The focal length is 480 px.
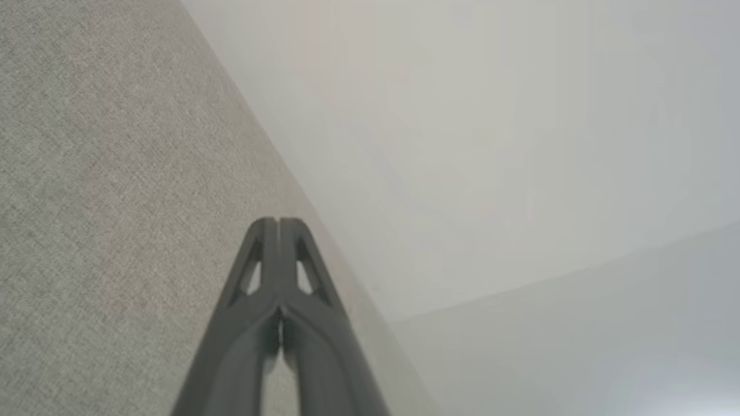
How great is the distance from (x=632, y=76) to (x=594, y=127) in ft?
0.256

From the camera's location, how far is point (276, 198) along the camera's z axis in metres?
0.417

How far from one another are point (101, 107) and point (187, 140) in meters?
0.075

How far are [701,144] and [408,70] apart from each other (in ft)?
1.245

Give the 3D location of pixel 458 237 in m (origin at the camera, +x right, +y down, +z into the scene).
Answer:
(0.133, 0.044, 0.791)

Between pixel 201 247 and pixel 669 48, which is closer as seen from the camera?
pixel 201 247

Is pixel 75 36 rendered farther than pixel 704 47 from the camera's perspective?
No

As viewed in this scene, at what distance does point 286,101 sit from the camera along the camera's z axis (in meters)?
0.632

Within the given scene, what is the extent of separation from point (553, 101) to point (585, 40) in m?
0.084

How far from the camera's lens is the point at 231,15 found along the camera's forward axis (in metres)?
0.553

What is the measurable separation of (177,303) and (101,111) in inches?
4.29

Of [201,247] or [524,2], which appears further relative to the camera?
[524,2]

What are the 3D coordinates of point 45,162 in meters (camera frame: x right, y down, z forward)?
(-0.140, -0.019, 0.187)

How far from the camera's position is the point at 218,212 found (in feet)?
1.006

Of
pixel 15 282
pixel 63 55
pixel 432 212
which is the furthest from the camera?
pixel 432 212

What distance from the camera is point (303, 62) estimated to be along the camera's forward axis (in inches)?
23.56

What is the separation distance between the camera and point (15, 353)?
0.514 ft

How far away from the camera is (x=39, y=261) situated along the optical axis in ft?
0.566

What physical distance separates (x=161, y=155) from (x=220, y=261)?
0.074 m

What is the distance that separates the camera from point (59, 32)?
220 millimetres

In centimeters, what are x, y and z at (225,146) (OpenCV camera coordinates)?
(-11.2, -4.7, 35.7)

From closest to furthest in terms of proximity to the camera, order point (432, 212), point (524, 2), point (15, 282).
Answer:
point (15, 282) → point (524, 2) → point (432, 212)

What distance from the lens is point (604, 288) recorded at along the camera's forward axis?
850 millimetres
